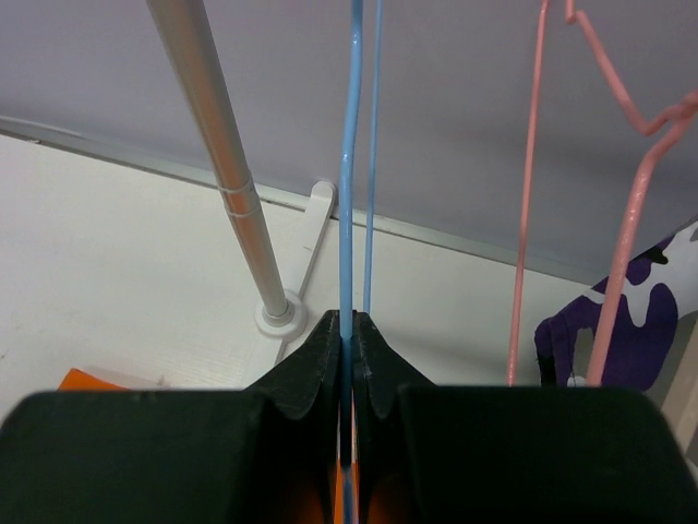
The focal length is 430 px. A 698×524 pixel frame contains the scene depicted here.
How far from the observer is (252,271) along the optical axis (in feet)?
1.181

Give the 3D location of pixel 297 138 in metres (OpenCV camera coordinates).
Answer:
(-0.056, -0.142, 0.501)

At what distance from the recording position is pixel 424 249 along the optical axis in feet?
1.831

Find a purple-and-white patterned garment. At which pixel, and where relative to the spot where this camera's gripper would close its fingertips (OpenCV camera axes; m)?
(644,317), offset (0.202, 0.018, 0.139)

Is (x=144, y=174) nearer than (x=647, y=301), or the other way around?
(x=647, y=301)

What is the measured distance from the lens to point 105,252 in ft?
1.809

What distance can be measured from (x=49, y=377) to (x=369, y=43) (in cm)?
49.0

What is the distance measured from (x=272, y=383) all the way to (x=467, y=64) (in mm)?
343

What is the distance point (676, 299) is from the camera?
10.69 inches

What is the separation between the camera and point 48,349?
0.495m

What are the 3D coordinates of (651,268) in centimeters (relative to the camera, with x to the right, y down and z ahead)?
(22.0, 0.6, 30.5)

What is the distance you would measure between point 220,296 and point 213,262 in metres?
0.049

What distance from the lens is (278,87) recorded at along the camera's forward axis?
0.439 metres

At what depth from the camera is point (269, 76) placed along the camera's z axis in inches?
16.89

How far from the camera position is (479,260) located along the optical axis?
55.2cm

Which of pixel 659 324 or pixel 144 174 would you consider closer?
pixel 659 324

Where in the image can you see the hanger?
(349,164)

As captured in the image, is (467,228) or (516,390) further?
(467,228)

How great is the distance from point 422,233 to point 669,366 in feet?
1.133
